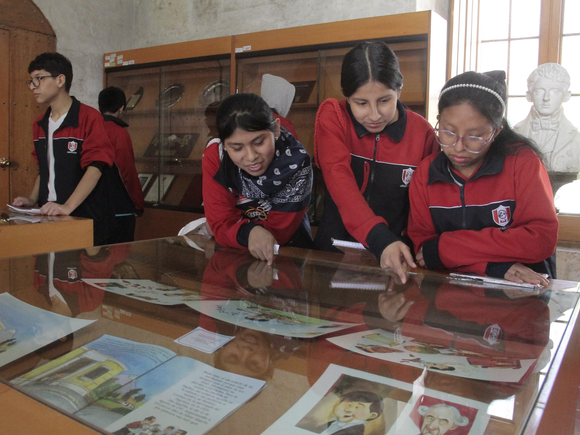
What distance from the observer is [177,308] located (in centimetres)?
82

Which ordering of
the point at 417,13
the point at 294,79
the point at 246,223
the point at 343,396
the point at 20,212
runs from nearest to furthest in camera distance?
the point at 343,396 → the point at 246,223 → the point at 20,212 → the point at 417,13 → the point at 294,79

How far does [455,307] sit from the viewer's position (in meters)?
0.87

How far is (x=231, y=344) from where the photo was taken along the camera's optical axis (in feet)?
2.15

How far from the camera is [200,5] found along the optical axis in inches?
174

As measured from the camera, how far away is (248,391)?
1.76 ft

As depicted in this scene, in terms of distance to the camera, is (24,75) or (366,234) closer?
(366,234)

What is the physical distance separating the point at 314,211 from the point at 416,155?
73.8 inches

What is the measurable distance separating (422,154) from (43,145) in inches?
70.4

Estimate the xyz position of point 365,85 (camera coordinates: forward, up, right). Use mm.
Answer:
(1414, 394, 225)

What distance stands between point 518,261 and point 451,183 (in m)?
0.27

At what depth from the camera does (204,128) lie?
4.08m

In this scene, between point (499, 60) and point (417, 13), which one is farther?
point (499, 60)

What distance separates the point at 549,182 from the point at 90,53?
14.0 feet

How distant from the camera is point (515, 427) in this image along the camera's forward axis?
0.46m

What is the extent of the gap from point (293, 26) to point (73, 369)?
3.67 m

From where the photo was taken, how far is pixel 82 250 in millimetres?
1313

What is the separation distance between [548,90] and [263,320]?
253 centimetres

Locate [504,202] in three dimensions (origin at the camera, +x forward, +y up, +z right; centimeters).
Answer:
(131, 4, 59)

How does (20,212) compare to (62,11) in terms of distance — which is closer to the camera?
(20,212)

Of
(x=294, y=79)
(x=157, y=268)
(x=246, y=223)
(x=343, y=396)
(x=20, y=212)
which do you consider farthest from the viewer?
(x=294, y=79)

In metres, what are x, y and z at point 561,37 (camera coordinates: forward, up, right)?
(3.45, 1.30, 1.96)

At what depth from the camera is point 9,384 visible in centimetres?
56
